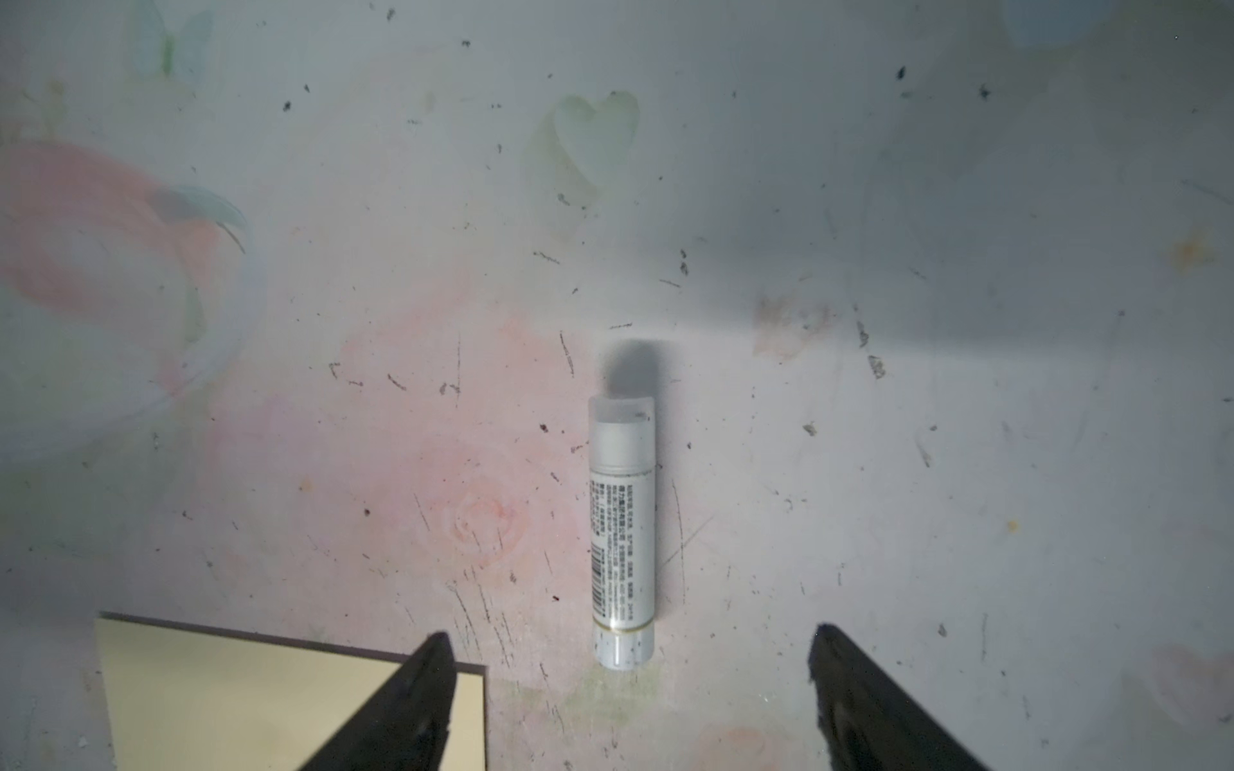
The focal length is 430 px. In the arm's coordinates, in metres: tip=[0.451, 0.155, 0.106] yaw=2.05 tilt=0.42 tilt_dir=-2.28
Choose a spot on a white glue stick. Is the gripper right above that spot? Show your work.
White glue stick: pixel (623, 419)
Spot straight below the gripper: (653, 531)
Gap right in the image ≈ -0.010 m
Gap up in the image ≈ 0.040 m
Image right, in the arm's axes = (cos(yaw), sin(yaw)) = (cos(2.05), sin(2.05)) = (-0.461, 0.887)
Image up, in the arm's axes = (-sin(yaw), cos(yaw)) = (-0.887, -0.461)
Move = gap right × image right + gap up × image up = -0.010 × (-0.461, 0.887) + 0.040 × (-0.887, -0.461) = (-0.031, -0.027) m
New position = tip + move = (0.451, 0.155) + (-0.031, -0.027) = (0.420, 0.128) m
Length of the move = √((-0.031)² + (-0.027)²) = 0.041 m
Lined up (within 0.02 m)? 0.041 ≥ 0.02, so no
